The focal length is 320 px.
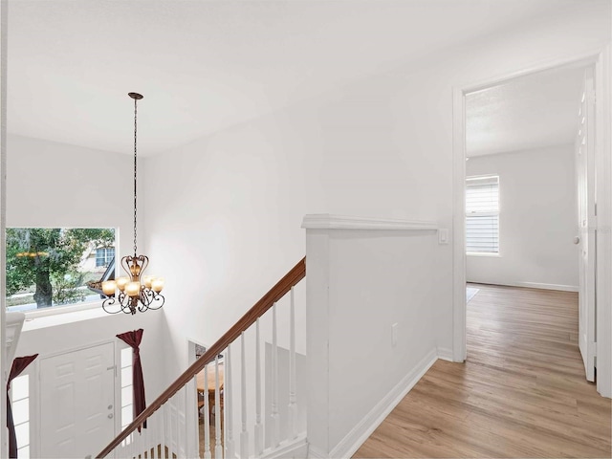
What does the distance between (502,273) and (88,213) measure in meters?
6.88

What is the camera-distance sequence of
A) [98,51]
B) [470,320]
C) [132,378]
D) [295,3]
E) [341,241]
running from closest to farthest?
[341,241] < [295,3] < [98,51] < [470,320] < [132,378]

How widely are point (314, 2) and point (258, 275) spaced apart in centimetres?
278

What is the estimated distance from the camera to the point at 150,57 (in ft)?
8.30

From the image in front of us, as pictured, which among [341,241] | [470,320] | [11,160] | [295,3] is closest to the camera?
[341,241]

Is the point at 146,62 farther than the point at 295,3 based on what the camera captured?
Yes

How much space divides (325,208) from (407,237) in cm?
131

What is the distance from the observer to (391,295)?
5.87 feet

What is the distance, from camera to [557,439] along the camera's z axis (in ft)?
4.86

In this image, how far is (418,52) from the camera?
248cm

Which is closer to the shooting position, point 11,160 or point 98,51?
point 98,51

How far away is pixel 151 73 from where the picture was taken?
277 centimetres

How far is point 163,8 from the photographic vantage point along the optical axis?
2.01 metres

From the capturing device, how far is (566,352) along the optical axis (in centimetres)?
245

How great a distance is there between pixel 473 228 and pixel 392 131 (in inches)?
161

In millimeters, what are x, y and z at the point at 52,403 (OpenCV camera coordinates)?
(-3404, 2327, 4312)

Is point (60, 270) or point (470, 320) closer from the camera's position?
point (470, 320)

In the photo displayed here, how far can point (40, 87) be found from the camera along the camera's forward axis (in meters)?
2.98

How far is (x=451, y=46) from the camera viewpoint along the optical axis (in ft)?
7.81

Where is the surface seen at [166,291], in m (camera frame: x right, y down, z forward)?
(-2.29, 1.01, 5.29)

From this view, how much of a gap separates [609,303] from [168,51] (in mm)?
3352

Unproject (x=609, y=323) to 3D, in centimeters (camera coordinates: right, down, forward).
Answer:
(174, 54, 184)

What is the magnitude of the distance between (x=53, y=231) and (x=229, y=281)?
2.82 metres
